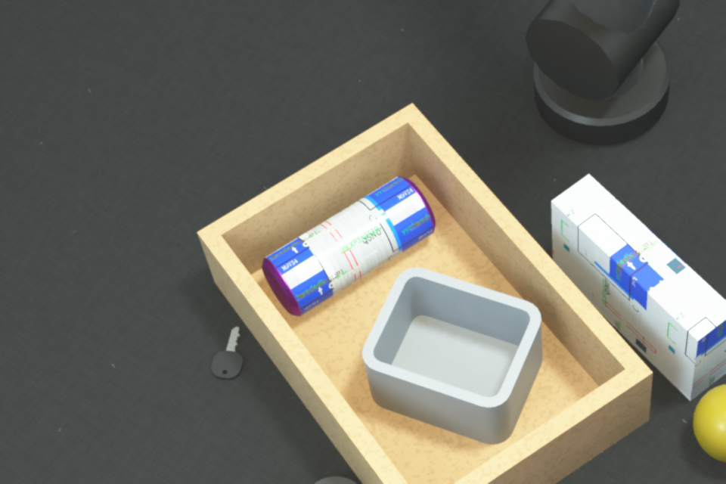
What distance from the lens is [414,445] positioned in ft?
4.050

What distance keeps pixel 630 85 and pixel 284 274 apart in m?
0.324

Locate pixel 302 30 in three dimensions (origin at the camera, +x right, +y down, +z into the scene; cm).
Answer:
(-5.4, -18.6, 146.6)

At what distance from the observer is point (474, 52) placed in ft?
4.697

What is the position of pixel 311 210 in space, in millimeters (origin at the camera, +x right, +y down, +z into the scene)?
(-40, -25, 1316)

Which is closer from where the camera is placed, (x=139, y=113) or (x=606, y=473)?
(x=606, y=473)

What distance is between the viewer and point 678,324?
1.166 metres

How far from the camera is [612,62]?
1.265 metres

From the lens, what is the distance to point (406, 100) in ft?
4.632

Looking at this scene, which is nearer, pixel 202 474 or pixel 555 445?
pixel 555 445

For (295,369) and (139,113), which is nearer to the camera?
(295,369)

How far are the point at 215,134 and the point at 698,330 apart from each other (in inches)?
18.37

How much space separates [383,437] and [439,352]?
0.265 feet

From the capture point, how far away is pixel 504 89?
140.7 cm

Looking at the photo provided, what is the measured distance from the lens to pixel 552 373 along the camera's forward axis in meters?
1.254

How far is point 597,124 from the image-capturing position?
1338mm

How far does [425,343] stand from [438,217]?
118mm
